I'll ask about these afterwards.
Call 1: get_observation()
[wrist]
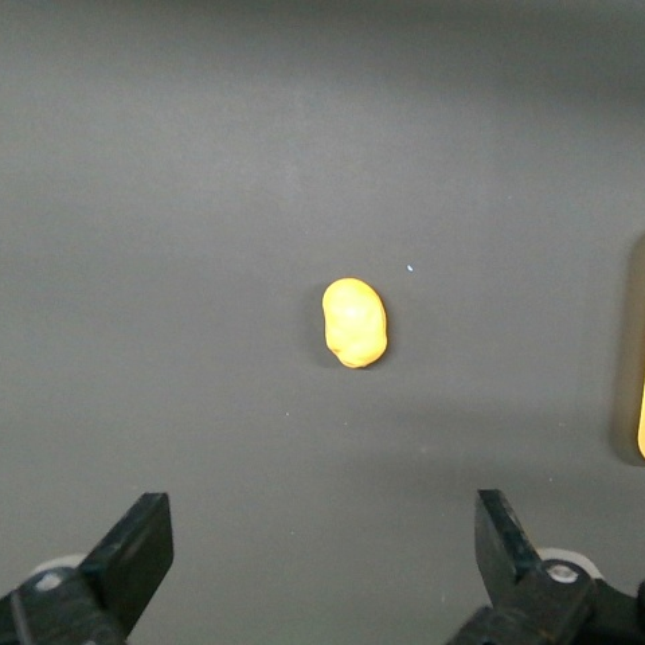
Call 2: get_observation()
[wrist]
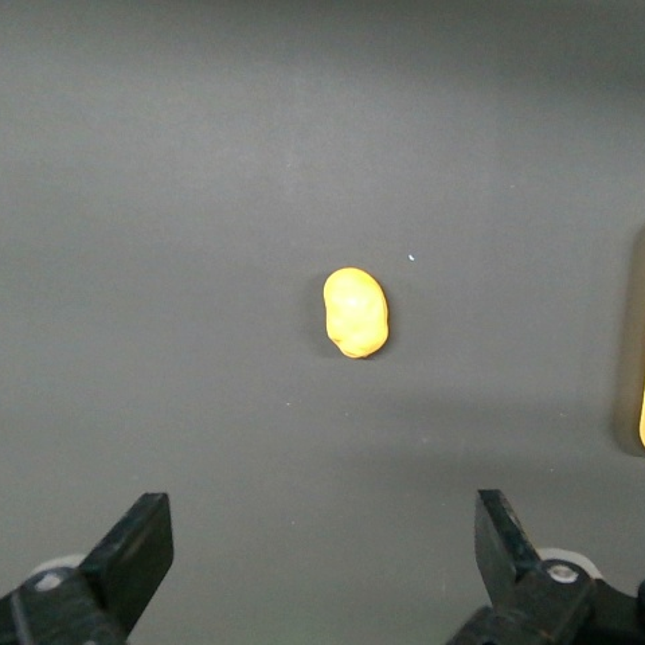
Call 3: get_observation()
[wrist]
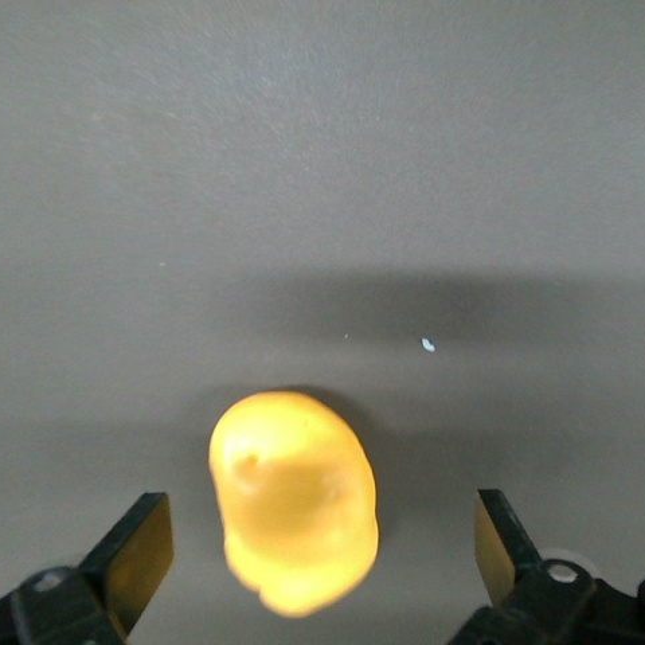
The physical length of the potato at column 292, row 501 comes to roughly 9.5 centimetres.
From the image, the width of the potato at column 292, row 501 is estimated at 6.5 centimetres.
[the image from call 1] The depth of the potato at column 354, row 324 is 53.5 centimetres.
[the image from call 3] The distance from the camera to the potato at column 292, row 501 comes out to 20.4 centimetres.
